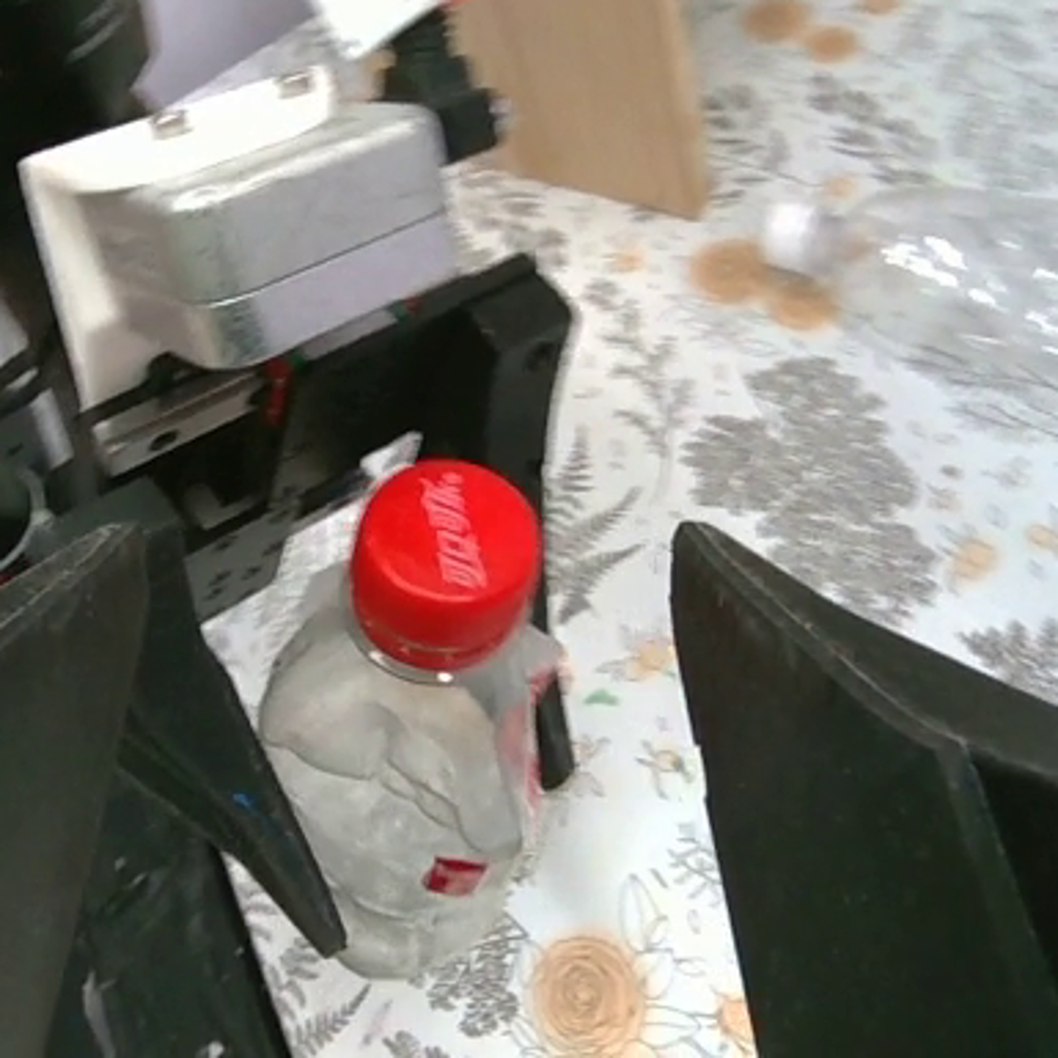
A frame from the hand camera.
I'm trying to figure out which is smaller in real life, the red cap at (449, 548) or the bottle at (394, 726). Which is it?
the red cap
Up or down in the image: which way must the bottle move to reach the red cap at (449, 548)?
up
